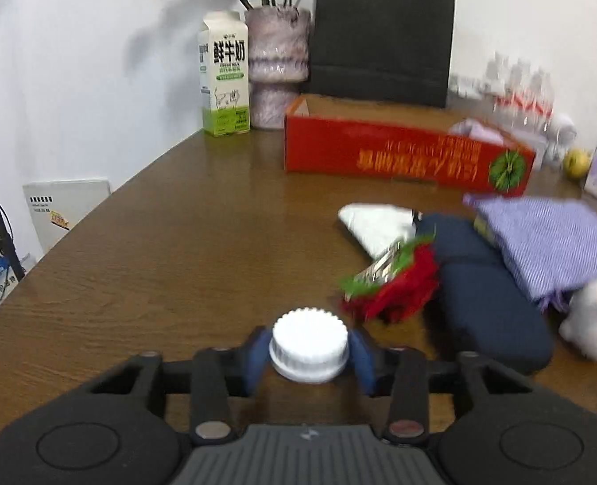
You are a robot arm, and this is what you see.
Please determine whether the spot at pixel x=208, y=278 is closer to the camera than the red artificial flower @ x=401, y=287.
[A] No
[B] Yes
A

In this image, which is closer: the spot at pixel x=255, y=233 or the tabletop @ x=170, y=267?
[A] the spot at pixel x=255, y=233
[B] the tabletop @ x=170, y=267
B

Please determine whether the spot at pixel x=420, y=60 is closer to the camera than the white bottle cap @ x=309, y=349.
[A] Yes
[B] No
B

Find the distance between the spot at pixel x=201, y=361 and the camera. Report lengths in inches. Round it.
4in

